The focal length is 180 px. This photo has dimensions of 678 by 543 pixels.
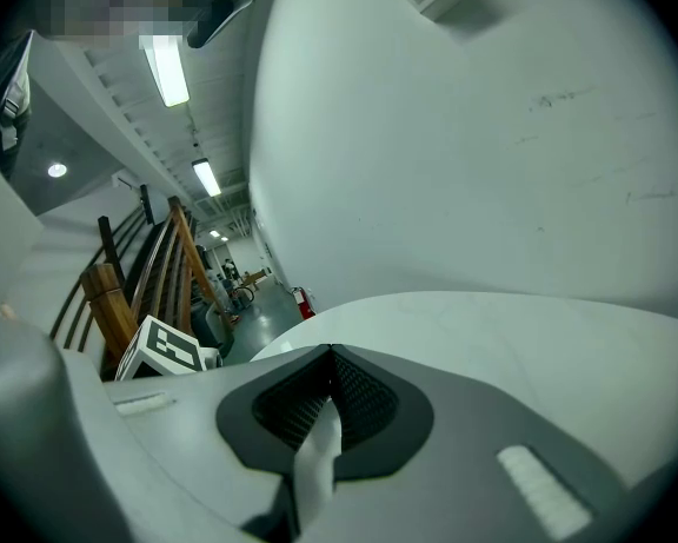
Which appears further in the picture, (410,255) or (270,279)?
(270,279)

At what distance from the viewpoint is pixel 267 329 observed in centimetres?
232.4

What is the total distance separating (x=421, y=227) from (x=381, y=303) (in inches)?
8.64

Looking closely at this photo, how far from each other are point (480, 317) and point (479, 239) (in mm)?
150

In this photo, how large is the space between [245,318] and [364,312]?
3085 mm

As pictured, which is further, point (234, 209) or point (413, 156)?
point (234, 209)

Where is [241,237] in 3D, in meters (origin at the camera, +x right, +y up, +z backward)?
(-2.292, 0.792, -3.857)

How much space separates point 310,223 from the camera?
3.365ft

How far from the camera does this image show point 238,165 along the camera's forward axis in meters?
2.407

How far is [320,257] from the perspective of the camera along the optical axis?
1.118 metres

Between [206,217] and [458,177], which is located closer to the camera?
[458,177]

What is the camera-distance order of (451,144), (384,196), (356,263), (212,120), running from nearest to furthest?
(451,144), (384,196), (356,263), (212,120)

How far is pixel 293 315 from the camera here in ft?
8.185

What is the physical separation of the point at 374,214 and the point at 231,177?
3.217m

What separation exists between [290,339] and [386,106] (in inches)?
24.58

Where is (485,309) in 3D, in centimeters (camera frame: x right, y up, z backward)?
(27.7, -7.4, -28.2)

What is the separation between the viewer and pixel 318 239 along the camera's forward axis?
103.4 centimetres

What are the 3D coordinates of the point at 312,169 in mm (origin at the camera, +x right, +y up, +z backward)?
(-118, 456, -721)

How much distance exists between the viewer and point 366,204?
1.780 feet

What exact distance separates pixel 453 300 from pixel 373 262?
34.5cm

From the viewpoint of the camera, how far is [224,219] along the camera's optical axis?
11.623 feet

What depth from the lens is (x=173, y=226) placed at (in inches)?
73.37

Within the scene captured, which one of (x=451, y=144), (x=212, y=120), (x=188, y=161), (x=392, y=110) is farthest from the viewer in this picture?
(x=188, y=161)
